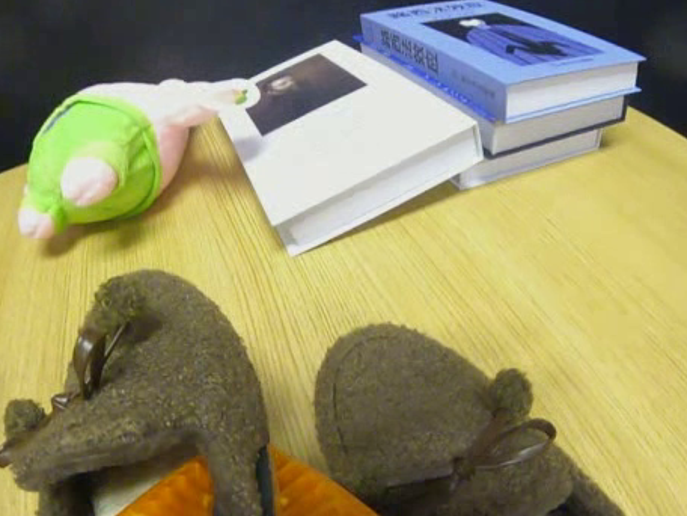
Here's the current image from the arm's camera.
1. How far back from the lens is the surface at [133, 121]? (in mm) Just the number.
340
2. Give me the depth of the surface at [638, 450]. (in mm) Just the number.
206
3. Depth of the surface at [467, 6] from the viewer? (in mm) Just the number.
494
4. the surface at [300, 504] further than 50 millimeters from cam
Return a boolean.
True
5. For the log: distance between the surface at [133, 121] and the surface at [424, 77]? (in mm) Just the number.
254
6. What depth would a depth sensor at the camera report for the surface at [293, 125]? (in mm) Just the number.
407
